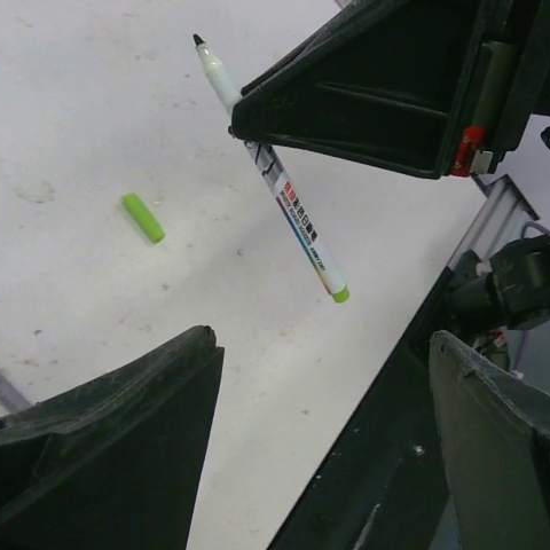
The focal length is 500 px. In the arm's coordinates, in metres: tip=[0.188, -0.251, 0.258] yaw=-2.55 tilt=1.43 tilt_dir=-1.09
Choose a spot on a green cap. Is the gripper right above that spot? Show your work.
Green cap: at (133, 203)
Spot straight below the gripper: (103, 449)
Gap right in the picture ~ -0.023 m (as if seen from straight overhead; perspective puts the point's pixel right of the landing spot)
Gap up in the picture ~ 0.181 m
Picture right, in the arm's axes = (cos(yaw), sin(yaw)) = (cos(-2.55), sin(-2.55)) = (-0.830, -0.558)
Picture up, in the arm's axes = (-sin(yaw), cos(yaw)) = (0.558, -0.830)
Move = gap right * picture right + gap up * picture up = -0.023 * (-0.830, -0.558) + 0.181 * (0.558, -0.830) = (0.120, -0.137) m
Goal = tip + move = (0.188, -0.251) + (0.120, -0.137) = (0.308, -0.388) m
Length of the move = sqrt(0.120**2 + (-0.137)**2) = 0.182 m
Lined up (within 0.02 m)? 0.182 >= 0.02, so no
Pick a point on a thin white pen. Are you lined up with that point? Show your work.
Thin white pen: at (282, 188)
Spot straight below the gripper: (103, 449)
Gap right in the picture ~ 0.000 m
Gap up in the picture ~ 0.077 m
Picture right, in the arm's axes = (cos(yaw), sin(yaw)) = (cos(-2.55), sin(-2.55)) = (-0.830, -0.558)
Picture up, in the arm's axes = (-sin(yaw), cos(yaw)) = (0.558, -0.830)
Move = gap right * picture right + gap up * picture up = 0.000 * (-0.830, -0.558) + 0.077 * (0.558, -0.830) = (0.043, -0.064) m
Goal = tip + move = (0.188, -0.251) + (0.043, -0.064) = (0.231, -0.315) m
Length of the move = sqrt(0.043**2 + (-0.064)**2) = 0.077 m
Lined up (within 0.02 m)? 0.077 >= 0.02, so no
